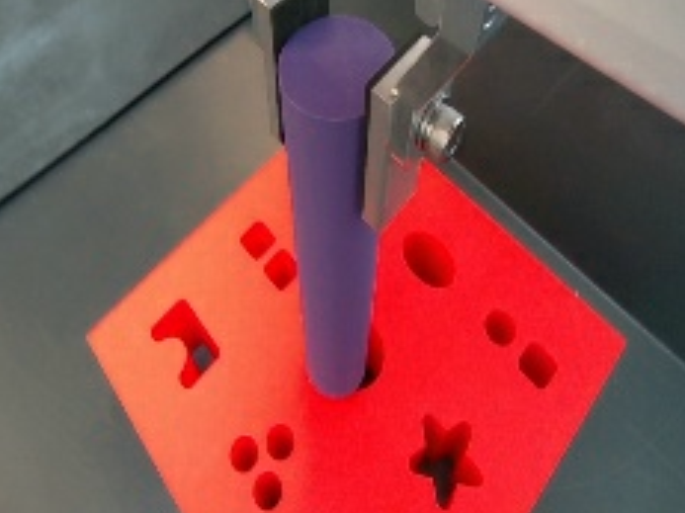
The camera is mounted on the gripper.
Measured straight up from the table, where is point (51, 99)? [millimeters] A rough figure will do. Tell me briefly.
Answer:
It's 27 mm up.
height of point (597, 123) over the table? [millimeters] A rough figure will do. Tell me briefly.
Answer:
Its height is 82 mm.
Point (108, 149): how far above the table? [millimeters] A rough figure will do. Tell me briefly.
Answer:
It's 0 mm up.
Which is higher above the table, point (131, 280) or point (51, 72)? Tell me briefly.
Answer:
It's point (51, 72).
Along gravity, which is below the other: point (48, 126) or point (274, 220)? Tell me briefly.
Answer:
It's point (48, 126).
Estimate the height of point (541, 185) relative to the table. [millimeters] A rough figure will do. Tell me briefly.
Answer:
It's 29 mm up.
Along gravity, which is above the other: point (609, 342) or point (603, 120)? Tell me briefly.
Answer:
Point (603, 120) is higher.
